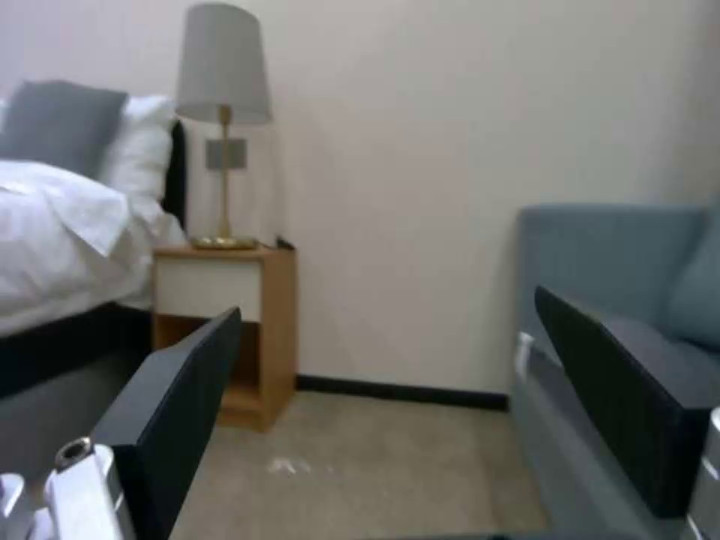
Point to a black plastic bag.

I can't spot any black plastic bag.

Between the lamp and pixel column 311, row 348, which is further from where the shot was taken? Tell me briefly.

Looks like pixel column 311, row 348.

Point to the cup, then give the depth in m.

I don't see the cup anywhere in the frame.

